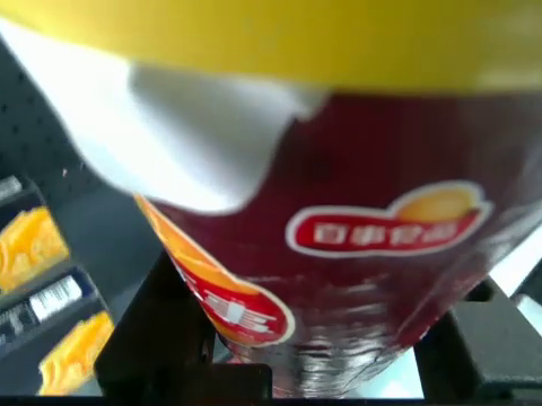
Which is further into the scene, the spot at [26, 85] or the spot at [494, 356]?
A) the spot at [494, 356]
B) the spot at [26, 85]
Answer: B
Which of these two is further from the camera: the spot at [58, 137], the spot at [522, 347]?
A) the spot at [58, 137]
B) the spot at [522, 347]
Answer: A
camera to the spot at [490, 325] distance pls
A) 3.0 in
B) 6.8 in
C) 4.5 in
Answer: A
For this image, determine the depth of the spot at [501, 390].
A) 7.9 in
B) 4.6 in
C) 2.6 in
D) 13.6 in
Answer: C
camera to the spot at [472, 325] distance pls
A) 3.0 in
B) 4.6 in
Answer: A
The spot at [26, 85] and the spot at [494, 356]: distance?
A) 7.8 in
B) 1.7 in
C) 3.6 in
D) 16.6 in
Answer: D
